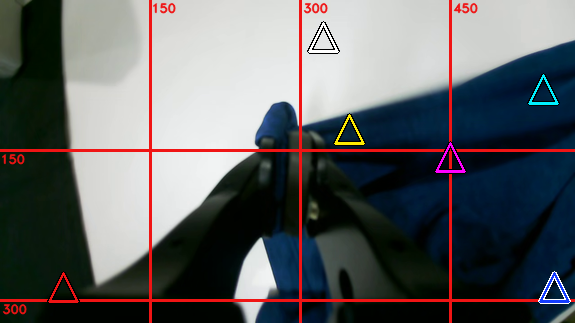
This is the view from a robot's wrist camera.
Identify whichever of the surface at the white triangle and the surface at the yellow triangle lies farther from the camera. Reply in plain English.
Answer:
The surface at the white triangle is further away.
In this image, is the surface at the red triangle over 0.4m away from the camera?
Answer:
No
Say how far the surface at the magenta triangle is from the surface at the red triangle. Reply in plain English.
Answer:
About 0.34m.
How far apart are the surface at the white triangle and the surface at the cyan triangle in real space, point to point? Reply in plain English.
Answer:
Around 0.17m.
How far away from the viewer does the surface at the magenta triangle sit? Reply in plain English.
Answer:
Roughly 0.17m from the viewpoint.
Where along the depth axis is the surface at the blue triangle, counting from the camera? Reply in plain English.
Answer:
Somewhere near 0.15m.
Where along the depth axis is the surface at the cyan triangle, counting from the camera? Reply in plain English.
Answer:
0.17m, roughly.
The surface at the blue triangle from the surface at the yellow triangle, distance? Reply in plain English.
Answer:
It's about 0.16m.
